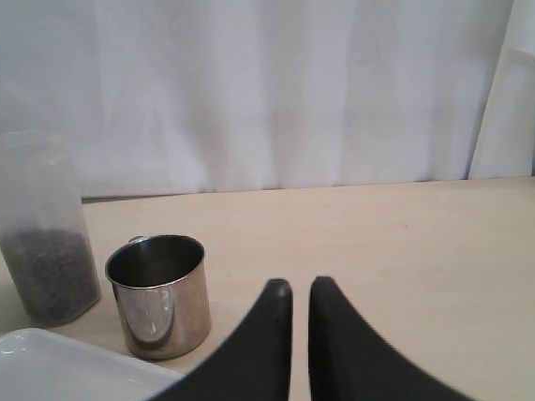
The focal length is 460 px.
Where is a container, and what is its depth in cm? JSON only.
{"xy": [35, 213], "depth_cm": 39.6}
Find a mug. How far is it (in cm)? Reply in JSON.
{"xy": [156, 274], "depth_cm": 44.1}
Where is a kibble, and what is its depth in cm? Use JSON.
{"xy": [49, 261], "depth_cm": 41.8}
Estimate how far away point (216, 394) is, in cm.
6.4
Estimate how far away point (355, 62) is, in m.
0.646
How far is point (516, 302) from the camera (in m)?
0.468
